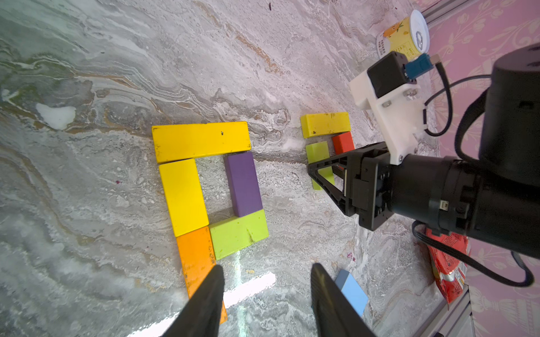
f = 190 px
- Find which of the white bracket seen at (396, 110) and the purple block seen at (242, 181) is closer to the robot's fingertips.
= purple block
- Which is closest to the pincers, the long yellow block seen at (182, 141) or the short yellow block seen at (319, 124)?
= long yellow block
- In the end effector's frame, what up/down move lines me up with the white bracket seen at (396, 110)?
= up: 5.1 cm
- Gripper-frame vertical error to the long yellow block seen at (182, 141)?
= up: 2.9 cm
